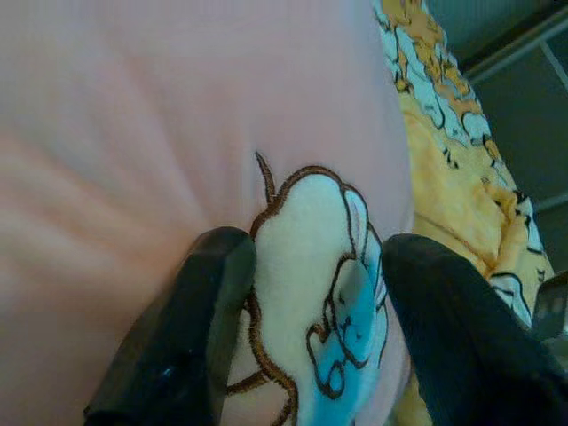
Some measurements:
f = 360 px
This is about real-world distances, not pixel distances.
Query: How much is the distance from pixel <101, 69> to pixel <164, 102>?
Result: 0.018 metres
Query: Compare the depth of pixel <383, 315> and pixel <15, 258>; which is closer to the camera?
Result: Pixel <15, 258>
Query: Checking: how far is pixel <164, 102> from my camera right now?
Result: 0.100 metres
